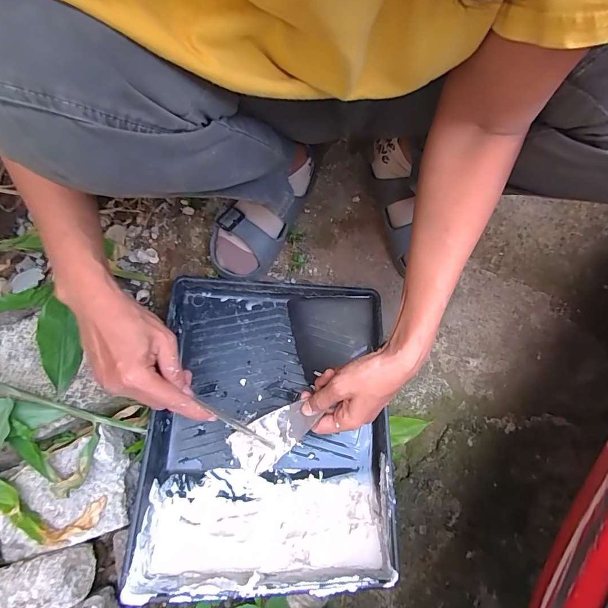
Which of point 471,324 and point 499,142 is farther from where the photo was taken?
point 471,324

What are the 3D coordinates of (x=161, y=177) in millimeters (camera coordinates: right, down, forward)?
(-90, -80, 249)

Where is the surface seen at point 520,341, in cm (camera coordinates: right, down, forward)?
(32.2, 5.6, 51.9)

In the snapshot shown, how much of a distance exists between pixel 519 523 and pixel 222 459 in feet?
1.258

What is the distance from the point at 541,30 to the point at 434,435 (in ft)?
1.477

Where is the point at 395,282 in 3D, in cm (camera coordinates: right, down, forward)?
(14.2, -3.2, 55.8)

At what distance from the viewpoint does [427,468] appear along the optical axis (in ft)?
1.543

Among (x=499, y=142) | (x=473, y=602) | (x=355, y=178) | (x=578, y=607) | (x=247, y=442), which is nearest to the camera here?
(x=578, y=607)

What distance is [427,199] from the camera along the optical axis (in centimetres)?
31.6

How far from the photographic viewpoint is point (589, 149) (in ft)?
0.827

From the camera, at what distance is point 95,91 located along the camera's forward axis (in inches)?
7.48

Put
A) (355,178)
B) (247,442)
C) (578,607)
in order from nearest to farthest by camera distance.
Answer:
1. (578,607)
2. (247,442)
3. (355,178)

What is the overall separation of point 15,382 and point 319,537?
398 mm

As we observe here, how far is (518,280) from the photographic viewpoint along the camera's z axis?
0.548 meters

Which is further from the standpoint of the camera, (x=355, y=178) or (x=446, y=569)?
(x=355, y=178)

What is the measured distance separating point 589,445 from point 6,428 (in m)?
0.707

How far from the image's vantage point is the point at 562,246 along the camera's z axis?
1.844 feet

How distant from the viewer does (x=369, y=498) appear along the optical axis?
1.443 feet

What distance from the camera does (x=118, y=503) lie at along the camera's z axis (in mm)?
436

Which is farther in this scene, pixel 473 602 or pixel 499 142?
pixel 473 602

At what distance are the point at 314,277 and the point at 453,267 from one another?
281 mm

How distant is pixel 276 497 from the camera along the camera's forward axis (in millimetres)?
454

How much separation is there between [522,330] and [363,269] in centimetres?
25.5
